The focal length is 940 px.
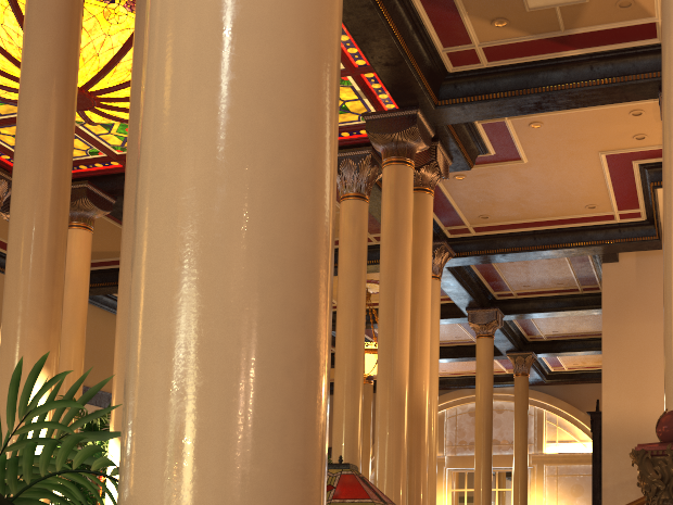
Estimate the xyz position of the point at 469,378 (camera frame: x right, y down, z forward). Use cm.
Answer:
(382, 352, 2662)

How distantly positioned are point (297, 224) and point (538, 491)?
25.4 meters

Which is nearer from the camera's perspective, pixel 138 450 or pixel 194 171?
pixel 138 450

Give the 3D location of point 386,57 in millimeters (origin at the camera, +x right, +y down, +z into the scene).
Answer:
(489, -1876, 9873)

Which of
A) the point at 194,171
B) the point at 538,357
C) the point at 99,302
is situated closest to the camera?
the point at 194,171

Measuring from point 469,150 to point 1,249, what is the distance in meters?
8.98

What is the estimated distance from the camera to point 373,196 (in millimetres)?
13298

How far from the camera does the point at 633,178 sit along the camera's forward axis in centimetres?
1314

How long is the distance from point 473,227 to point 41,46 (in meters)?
9.56

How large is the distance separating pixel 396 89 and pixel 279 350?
30.0 ft

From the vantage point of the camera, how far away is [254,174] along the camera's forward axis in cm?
161

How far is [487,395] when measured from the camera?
1812 centimetres

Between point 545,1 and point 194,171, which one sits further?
point 545,1

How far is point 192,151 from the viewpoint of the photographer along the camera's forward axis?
163cm

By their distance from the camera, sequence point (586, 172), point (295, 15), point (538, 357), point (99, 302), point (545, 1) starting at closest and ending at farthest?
1. point (295, 15)
2. point (545, 1)
3. point (586, 172)
4. point (99, 302)
5. point (538, 357)

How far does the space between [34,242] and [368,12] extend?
4221 millimetres

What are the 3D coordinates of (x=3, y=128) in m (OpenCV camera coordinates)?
(-4.06, -1.43, 12.53)

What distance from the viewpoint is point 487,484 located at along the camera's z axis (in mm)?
17577

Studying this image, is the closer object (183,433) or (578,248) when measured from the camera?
(183,433)

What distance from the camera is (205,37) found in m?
1.68

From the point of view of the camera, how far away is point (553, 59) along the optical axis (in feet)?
33.8

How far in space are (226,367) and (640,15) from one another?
8913 millimetres

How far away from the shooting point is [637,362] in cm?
1495
